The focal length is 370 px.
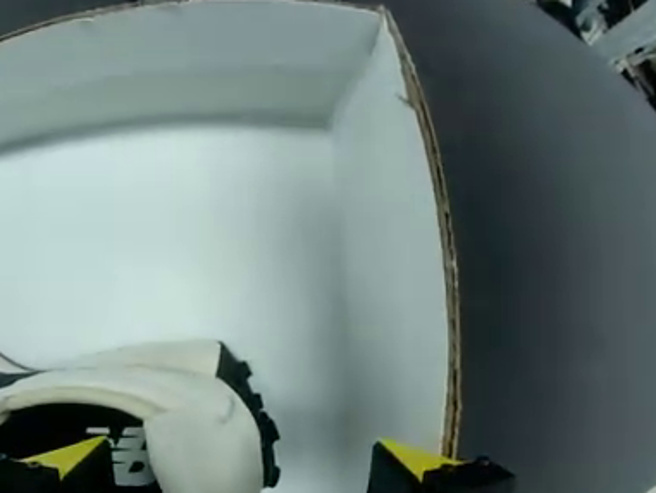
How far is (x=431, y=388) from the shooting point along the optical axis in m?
0.123

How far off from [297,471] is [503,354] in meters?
0.166

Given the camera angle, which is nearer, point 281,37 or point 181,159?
point 281,37

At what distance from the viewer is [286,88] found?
0.196 m

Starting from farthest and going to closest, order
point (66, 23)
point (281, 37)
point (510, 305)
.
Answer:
point (510, 305), point (281, 37), point (66, 23)

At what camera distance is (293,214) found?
214 millimetres

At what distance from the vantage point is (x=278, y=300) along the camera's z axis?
0.196 m

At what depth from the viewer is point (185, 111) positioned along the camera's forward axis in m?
0.202

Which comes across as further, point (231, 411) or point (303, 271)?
point (303, 271)

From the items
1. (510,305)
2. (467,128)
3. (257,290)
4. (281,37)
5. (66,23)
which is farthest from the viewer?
(467,128)

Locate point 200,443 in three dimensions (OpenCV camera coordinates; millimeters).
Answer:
(-36, 58, 92)

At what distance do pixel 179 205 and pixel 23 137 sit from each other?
0.418 ft

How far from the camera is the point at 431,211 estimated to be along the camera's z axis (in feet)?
0.418

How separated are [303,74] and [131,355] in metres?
0.173

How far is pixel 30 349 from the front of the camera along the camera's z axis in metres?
0.152

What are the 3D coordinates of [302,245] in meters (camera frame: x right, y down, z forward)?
(-0.015, 0.000, 0.210)

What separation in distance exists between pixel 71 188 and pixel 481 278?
0.912ft

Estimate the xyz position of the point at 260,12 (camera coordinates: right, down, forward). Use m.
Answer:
(-0.022, -0.102, 0.133)

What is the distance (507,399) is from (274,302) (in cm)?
18.7

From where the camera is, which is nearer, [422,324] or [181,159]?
[422,324]

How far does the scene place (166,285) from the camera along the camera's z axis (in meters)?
0.183

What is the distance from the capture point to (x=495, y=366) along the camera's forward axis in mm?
233

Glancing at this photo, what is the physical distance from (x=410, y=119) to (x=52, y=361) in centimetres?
22.0
